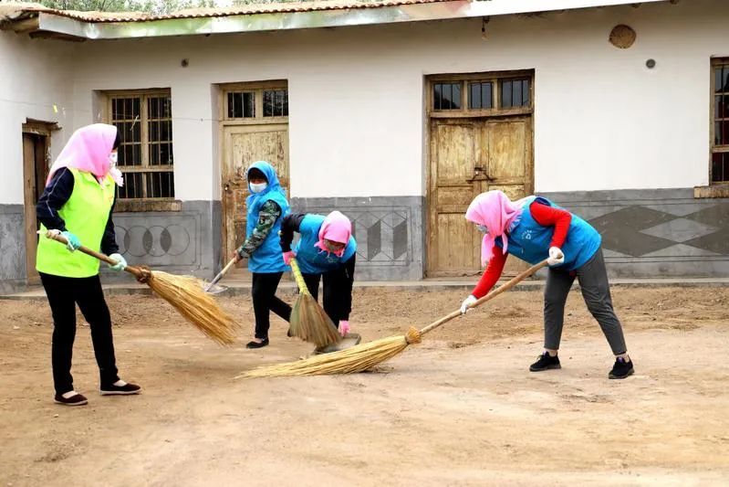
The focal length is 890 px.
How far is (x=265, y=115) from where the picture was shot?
477 inches

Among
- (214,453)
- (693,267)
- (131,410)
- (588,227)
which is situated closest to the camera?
(214,453)

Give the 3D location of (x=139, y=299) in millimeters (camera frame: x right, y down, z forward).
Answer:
(-2838, 701, 11258)

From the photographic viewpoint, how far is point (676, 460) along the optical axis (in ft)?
13.0

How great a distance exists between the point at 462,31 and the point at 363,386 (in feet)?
22.3

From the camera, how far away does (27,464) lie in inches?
160

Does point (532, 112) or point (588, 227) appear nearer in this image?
point (588, 227)

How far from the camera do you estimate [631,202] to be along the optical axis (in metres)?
10.9

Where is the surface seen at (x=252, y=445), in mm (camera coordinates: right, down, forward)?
(-527, 946, 4195)

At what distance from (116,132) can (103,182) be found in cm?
31

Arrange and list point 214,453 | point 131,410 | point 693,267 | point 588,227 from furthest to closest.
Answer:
point 693,267, point 588,227, point 131,410, point 214,453

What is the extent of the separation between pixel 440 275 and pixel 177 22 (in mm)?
4644

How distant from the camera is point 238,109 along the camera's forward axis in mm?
12195

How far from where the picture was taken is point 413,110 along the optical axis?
1140 centimetres

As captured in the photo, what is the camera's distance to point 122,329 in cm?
966

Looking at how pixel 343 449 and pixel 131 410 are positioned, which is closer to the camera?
pixel 343 449

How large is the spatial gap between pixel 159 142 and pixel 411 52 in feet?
12.3

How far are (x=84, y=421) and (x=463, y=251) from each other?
24.5ft

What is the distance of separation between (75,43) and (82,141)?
26.0 ft

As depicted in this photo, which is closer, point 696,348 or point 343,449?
point 343,449

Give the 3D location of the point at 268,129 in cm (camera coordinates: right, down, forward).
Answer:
(-130, -154, 1211)

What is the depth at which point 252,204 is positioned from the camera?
24.2 ft

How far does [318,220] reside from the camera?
670 centimetres
